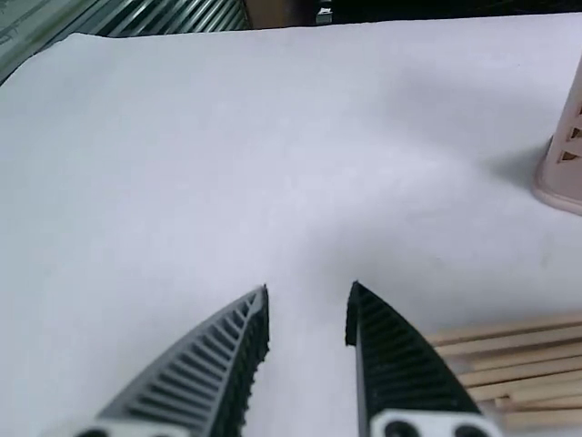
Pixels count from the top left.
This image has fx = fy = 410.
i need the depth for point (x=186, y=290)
25.1 cm.
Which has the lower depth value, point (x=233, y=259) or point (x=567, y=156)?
Point (x=567, y=156).
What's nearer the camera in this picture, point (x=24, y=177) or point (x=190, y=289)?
Point (x=190, y=289).
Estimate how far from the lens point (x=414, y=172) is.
27.8 cm.
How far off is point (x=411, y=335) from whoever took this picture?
10.9 cm.
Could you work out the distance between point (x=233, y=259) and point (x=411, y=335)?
16.5 cm.
